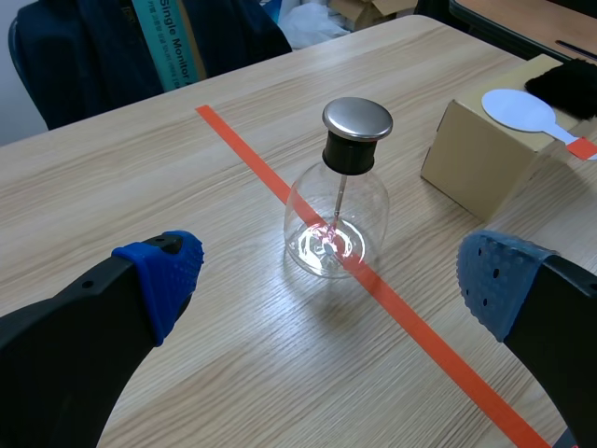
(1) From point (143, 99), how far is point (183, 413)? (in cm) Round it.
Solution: around 46cm
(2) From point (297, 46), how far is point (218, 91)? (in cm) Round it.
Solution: around 182cm
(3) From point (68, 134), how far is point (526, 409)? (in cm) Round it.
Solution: around 58cm
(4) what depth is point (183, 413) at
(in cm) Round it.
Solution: around 27cm
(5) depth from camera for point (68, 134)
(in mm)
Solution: around 469mm
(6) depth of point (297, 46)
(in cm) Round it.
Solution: around 213cm
